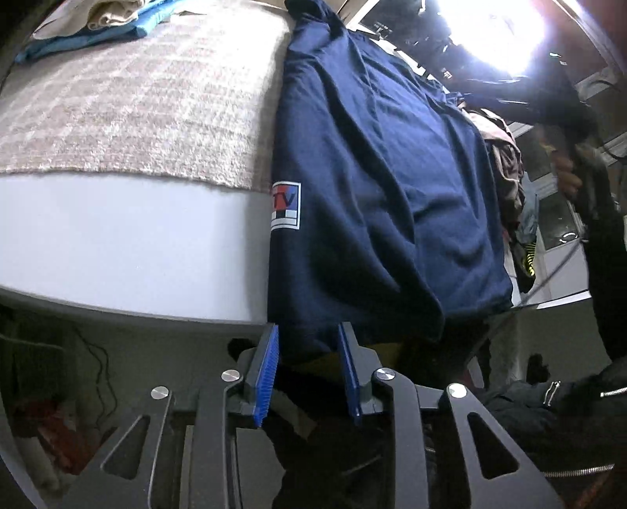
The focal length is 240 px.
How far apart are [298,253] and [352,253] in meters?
0.035

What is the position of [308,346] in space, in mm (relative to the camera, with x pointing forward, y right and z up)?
(135, -1, -48)

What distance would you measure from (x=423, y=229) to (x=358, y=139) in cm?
10.7

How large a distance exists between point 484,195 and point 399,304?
322 millimetres

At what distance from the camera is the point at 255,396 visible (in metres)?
0.071

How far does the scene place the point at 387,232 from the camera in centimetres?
17.2

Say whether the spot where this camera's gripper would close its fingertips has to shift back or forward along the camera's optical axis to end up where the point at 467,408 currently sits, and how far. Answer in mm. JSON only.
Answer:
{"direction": "back", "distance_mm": 77}

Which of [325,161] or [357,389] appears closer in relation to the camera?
[357,389]

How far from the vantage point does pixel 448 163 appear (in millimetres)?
282

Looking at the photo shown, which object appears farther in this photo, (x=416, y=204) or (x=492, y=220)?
(x=492, y=220)

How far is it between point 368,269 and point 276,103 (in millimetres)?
185

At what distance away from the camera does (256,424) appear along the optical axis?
6.5 cm

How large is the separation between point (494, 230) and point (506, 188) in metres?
0.115

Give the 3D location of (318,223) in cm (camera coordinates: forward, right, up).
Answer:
(15.0, 0.4, 2.6)

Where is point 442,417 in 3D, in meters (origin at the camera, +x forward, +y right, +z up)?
(0.059, 0.043, -0.051)

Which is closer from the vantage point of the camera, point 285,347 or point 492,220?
point 285,347

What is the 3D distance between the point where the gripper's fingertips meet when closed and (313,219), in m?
0.065

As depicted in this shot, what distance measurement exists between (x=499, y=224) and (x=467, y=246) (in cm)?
16.7

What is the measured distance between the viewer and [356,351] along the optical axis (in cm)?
9.5

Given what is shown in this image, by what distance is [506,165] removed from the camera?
0.334m

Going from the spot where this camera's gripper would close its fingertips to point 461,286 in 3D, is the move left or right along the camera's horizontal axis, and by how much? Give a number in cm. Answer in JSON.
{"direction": "right", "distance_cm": 16.8}

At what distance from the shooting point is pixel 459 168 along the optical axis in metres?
0.312

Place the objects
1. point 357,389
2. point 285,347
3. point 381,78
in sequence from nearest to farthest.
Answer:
point 357,389
point 285,347
point 381,78

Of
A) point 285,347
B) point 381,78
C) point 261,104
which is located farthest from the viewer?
point 381,78

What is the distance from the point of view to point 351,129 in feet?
0.615

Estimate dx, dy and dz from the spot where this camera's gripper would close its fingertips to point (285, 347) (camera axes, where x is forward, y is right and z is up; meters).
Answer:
(0.005, -0.015, -0.014)

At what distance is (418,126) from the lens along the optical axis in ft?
0.927
